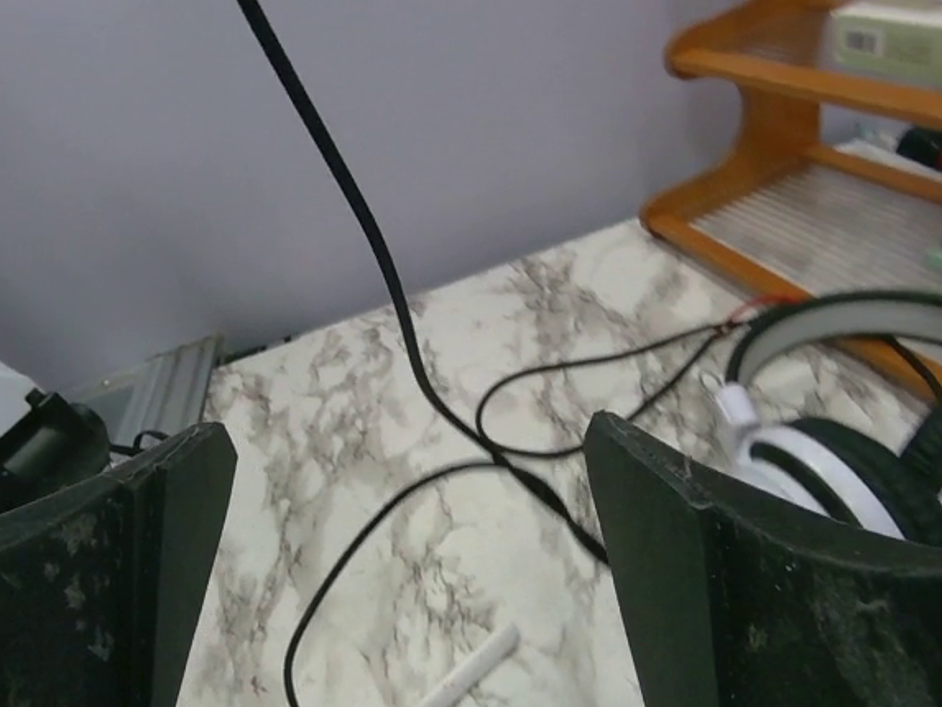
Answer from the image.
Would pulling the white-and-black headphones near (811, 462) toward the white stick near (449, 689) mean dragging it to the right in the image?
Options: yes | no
no
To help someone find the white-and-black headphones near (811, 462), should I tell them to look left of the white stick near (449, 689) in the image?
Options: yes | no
no
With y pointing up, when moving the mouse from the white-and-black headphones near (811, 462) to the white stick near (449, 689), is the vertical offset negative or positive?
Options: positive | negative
negative
